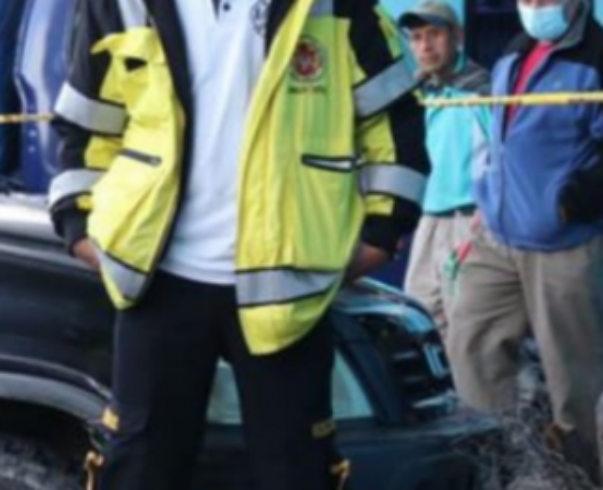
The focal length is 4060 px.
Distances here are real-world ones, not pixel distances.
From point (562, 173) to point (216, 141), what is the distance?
5.88 meters

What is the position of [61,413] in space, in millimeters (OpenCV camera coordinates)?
(-546, 384, 9211)

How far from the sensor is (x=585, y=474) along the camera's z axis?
1451 cm

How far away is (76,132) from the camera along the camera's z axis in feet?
29.4

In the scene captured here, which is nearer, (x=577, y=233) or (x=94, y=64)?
(x=94, y=64)

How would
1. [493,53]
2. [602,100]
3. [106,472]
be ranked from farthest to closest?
[493,53] > [602,100] > [106,472]

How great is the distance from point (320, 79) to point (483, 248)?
6.21 metres

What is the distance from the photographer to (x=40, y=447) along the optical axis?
9.07m

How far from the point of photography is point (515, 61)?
49.1 ft

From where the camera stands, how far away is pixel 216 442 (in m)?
9.09

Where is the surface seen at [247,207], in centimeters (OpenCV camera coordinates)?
(-12, -8, 866)

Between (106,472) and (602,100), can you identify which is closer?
(106,472)

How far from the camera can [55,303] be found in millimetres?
9067

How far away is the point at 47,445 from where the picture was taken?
9.14m

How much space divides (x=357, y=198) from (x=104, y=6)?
70 centimetres

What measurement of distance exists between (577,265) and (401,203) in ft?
19.0

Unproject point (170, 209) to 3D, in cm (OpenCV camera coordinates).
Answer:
(-28, -8, 873)

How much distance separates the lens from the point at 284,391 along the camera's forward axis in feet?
28.7

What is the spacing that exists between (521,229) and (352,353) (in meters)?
5.36

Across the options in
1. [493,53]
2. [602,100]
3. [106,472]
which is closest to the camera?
[106,472]

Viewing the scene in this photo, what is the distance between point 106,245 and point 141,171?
178 mm

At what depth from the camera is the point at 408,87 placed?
8.96m

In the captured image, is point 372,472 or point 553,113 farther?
point 553,113
